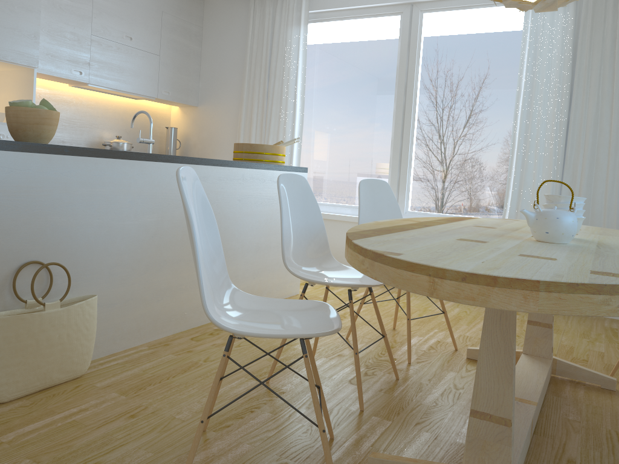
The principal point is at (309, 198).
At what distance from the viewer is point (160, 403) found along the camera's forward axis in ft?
6.61

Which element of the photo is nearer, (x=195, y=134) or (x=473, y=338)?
(x=473, y=338)

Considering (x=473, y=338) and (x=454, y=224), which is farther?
(x=473, y=338)

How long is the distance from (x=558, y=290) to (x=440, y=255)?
0.31m

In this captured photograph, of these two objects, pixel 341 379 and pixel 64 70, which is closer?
pixel 341 379

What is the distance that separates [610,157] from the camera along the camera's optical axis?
151 inches

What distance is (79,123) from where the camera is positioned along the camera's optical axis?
4993mm

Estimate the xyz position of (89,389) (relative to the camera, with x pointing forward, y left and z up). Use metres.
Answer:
(2.10, 0.86, -0.75)

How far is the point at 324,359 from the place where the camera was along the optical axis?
103 inches

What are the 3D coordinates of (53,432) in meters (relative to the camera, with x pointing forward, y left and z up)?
(1.75, 0.84, -0.77)

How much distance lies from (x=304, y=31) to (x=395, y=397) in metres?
3.81

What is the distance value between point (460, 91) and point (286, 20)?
184 centimetres

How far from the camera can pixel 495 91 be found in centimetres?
440

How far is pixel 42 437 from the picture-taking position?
171 cm

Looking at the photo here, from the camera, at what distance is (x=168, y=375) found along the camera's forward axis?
2.29 metres

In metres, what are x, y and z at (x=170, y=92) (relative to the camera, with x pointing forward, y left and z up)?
(5.44, 1.41, 1.08)

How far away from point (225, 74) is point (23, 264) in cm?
390

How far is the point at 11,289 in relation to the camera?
2.05 meters

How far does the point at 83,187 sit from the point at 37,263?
0.36 meters

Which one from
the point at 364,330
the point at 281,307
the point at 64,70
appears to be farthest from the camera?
the point at 64,70

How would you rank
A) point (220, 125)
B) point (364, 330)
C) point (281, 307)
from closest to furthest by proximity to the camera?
point (281, 307) < point (364, 330) < point (220, 125)

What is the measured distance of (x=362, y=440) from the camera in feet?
6.05

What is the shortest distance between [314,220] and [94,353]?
45.8 inches
